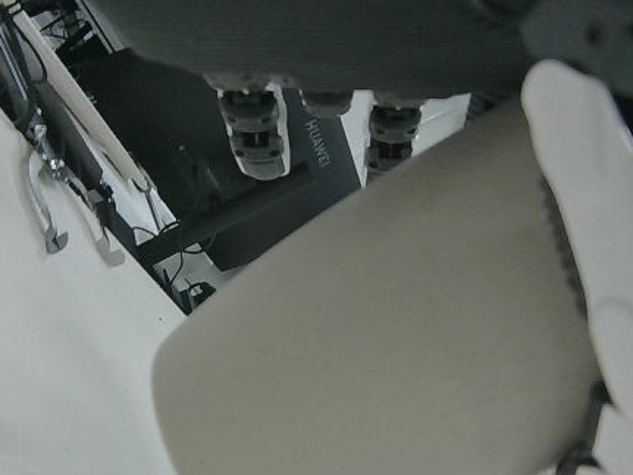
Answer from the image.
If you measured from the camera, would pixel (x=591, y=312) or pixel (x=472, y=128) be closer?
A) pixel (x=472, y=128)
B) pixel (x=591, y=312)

B

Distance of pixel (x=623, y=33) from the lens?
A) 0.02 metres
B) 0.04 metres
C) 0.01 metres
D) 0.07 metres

D

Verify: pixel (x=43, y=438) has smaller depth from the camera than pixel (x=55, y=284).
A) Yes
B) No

A

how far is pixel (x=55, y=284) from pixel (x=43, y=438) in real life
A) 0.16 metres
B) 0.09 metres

A

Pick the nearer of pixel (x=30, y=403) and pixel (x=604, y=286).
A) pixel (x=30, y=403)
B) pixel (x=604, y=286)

B

